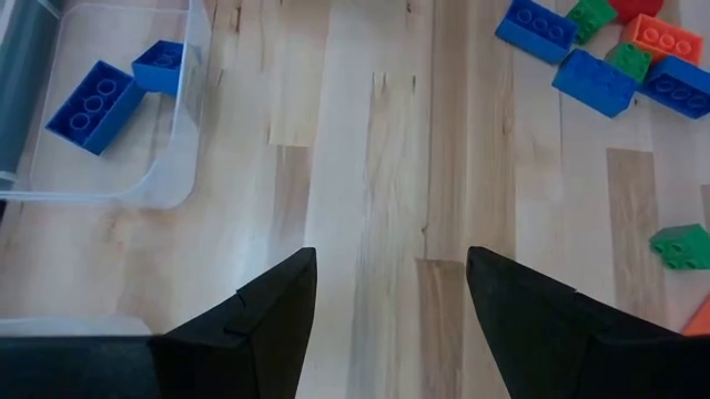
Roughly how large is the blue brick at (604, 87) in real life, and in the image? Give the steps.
Physical size ≈ 6.7 cm
Edges: (561, 64), (629, 101)
Size in pixels = √((629 − 561)² + (101 − 64)²) = 77 px
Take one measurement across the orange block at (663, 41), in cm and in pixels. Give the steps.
Physical size ≈ 3.7 cm
Edges: (656, 61), (670, 24)
Size in pixels = √((670 − 656)² + (61 − 24)²) = 40 px
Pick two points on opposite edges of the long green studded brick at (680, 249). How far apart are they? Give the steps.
Physical size ≈ 3.6 cm
Edges: (679, 226), (681, 269)
Size in pixels = √((681 − 679)² + (269 − 226)²) = 43 px
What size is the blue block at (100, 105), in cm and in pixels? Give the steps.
Physical size ≈ 6.3 cm
Edges: (72, 141), (126, 74)
Size in pixels = √((126 − 72)² + (141 − 74)²) = 86 px
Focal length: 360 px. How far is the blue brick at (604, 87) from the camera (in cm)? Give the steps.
Distance = focal length × physical size ÷ size in pixels = 360 × 6.7 ÷ 77 = 31.3 cm
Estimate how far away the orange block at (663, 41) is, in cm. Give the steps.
Distance = focal length × physical size ÷ size in pixels = 360 × 3.7 ÷ 40 = 33.3 cm
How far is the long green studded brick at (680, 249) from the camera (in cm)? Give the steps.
Distance = focal length × physical size ÷ size in pixels = 360 × 3.6 ÷ 43 = 30.1 cm
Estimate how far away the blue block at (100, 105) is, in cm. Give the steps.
Distance = focal length × physical size ÷ size in pixels = 360 × 6.3 ÷ 86 = 26.4 cm
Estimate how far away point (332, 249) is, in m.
0.285
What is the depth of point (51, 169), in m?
0.276
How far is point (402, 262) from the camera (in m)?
0.287
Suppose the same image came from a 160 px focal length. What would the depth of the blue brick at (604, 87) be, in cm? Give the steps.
Distance = focal length × physical size ÷ size in pixels = 160 × 6.7 ÷ 77 = 13.9 cm
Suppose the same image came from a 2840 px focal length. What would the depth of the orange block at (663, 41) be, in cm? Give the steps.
Distance = focal length × physical size ÷ size in pixels = 2840 × 3.7 ÷ 40 = 262.7 cm
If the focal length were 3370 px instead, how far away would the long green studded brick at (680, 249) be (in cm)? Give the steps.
Distance = focal length × physical size ÷ size in pixels = 3370 × 3.6 ÷ 43 = 282.1 cm
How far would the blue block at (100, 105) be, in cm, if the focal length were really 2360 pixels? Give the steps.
Distance = focal length × physical size ÷ size in pixels = 2360 × 6.3 ÷ 86 = 172.9 cm
